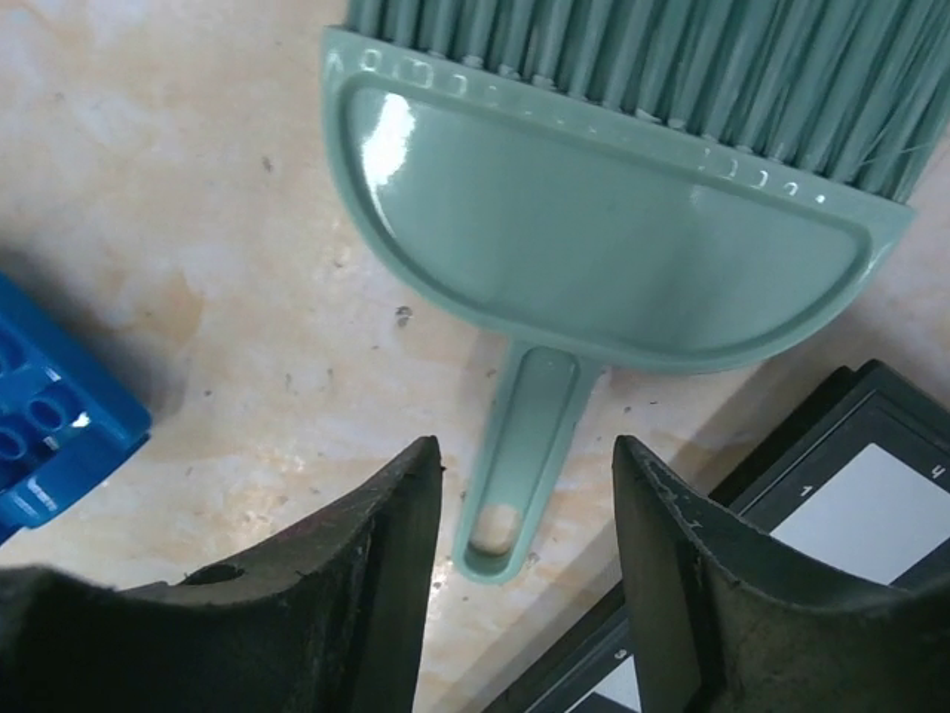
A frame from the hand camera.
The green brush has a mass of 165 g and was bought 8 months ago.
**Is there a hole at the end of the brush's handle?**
Yes, the handle has a hole at its end.

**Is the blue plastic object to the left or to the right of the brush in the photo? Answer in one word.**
Left

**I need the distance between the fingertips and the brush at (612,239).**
5 cm

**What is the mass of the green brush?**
The green brush has a mass of 165 g.

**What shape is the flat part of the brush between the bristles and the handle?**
It is roughly a half circle.

